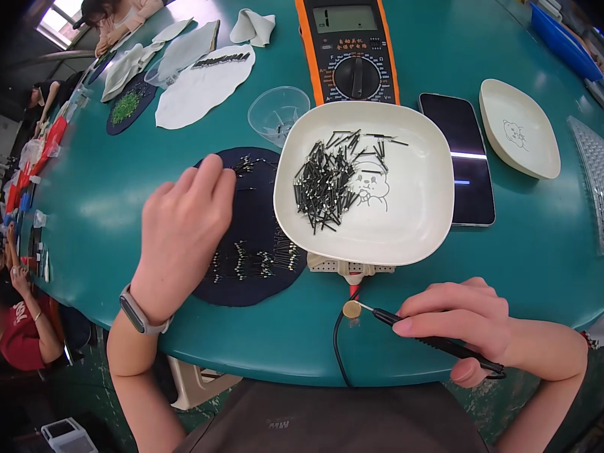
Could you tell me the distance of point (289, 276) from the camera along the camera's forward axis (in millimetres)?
231

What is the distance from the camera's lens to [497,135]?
18.0 cm

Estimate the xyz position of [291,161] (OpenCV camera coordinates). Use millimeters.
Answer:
(-9, -59, 205)

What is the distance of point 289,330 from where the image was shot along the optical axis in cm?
22.3

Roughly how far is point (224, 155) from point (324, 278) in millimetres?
190

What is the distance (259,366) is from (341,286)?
12.8cm

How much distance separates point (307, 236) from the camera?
198mm

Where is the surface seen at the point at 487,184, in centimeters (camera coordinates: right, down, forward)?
(20.7, -5.2, 19.8)

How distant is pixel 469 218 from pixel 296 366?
24.3cm

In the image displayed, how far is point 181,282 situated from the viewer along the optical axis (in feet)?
0.597

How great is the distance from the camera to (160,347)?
0.243m

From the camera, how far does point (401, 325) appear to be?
128 mm

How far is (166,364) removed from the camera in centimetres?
45.7

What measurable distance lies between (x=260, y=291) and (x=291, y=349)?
71 millimetres

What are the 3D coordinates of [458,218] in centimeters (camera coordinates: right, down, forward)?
(16.3, -1.1, 20.4)

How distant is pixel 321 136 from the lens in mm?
218

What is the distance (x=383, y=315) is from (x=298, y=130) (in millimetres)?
169
